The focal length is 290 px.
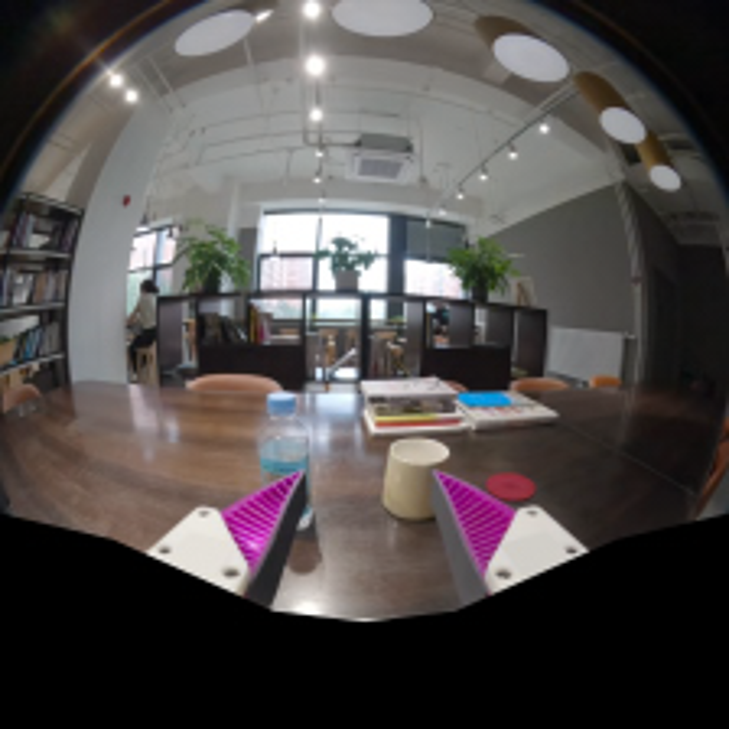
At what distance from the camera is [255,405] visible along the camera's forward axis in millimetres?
814

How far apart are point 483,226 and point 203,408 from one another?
6.92m

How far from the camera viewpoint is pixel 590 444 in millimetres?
505

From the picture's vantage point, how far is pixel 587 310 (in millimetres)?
3143

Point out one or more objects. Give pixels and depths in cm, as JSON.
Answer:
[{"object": "white cup", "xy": [414, 480], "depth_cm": 32.7}]

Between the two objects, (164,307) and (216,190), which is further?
(216,190)

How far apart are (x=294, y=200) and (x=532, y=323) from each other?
17.743ft

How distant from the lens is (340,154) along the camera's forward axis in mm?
4210

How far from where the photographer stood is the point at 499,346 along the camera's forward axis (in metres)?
1.95

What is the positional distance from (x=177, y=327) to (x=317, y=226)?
4886mm

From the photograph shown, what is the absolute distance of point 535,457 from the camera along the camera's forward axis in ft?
1.60

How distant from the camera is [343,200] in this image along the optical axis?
5.44 metres

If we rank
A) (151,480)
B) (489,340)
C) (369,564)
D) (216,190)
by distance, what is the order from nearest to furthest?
(369,564), (151,480), (489,340), (216,190)

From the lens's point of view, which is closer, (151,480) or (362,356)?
(151,480)

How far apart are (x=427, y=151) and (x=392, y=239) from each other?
247.8cm

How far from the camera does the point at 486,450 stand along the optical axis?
1.776 feet

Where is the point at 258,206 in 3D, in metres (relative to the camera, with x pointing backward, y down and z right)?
(-5.498, -3.608, -2.455)

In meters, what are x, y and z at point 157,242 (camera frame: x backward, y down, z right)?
(-5.226, -3.066, -5.258)
